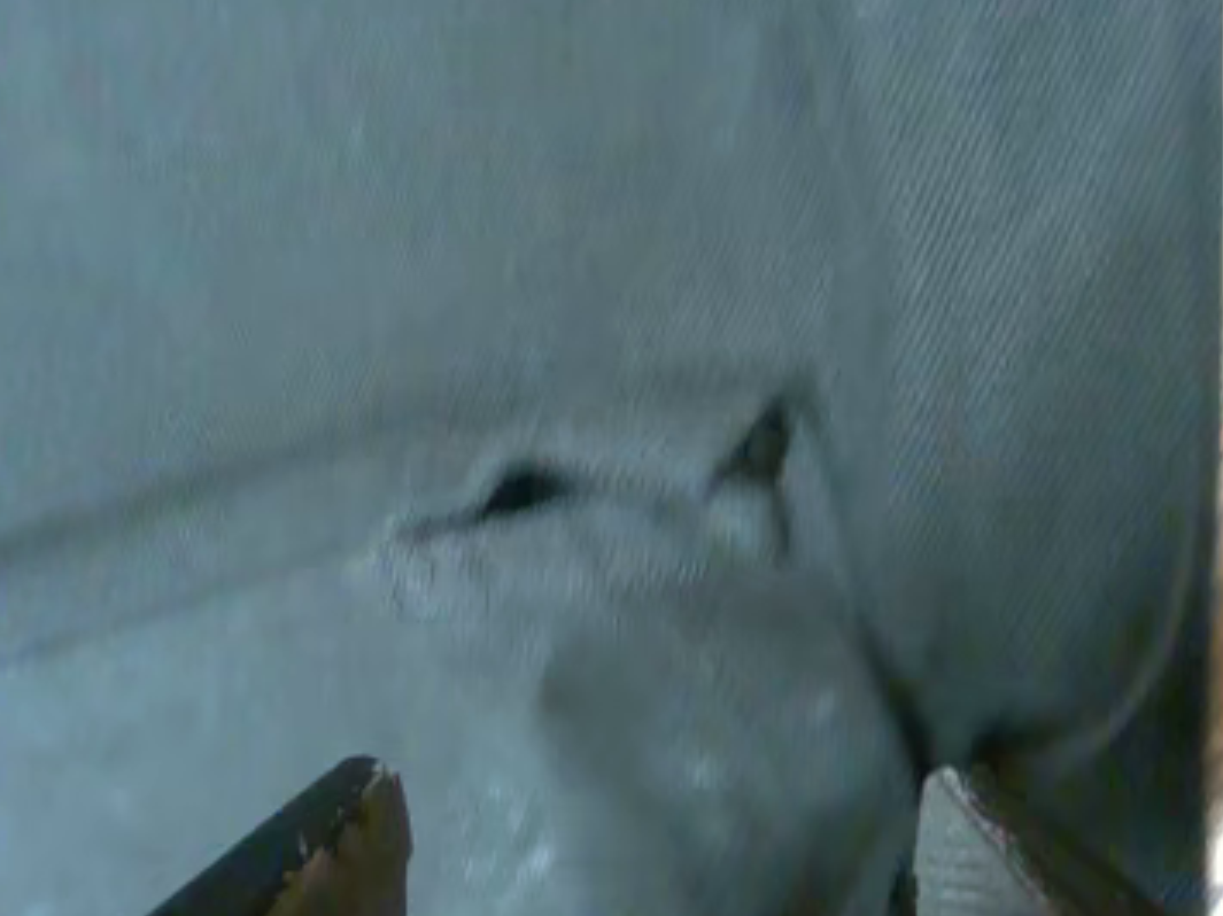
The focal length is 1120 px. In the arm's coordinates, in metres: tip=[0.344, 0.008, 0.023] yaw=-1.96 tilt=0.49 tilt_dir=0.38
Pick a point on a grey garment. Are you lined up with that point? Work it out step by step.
Grey garment: pixel (198, 156)
Where the gripper would land: (759, 703)
Offset right in the image: about -0.078 m
Offset up in the image: about 0.064 m
Image right, in the arm's axes = (cos(yaw), sin(yaw)) = (cos(-1.96), sin(-1.96)) = (-0.379, -0.925)
Image up, in the arm's axes = (-sin(yaw), cos(yaw)) = (0.925, -0.379)
Move = offset right * image right + offset up * image up = -0.078 * (-0.379, -0.925) + 0.064 * (0.925, -0.379) = (0.089, 0.048) m
New position = tip + move = (0.344, 0.008) + (0.089, 0.048) = (0.433, 0.056) m
Distance to move = sqrt(0.089^2 + 0.048^2) = 0.101 m
Lined up (within 0.02 m)? 0.101 >= 0.02, so no
